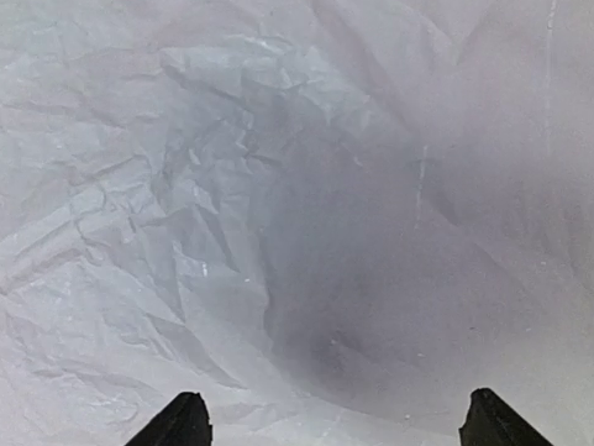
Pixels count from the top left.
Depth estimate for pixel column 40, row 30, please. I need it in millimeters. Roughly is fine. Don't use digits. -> one hundred forty-two millimetres
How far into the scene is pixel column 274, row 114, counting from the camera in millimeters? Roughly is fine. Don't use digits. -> one hundred forty-four millimetres
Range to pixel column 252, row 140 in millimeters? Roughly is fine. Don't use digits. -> one hundred forty-five millimetres
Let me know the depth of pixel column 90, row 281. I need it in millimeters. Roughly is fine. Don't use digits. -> one hundred forty-eight millimetres
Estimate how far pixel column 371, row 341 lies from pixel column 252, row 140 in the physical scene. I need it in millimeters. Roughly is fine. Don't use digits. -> eighty-five millimetres
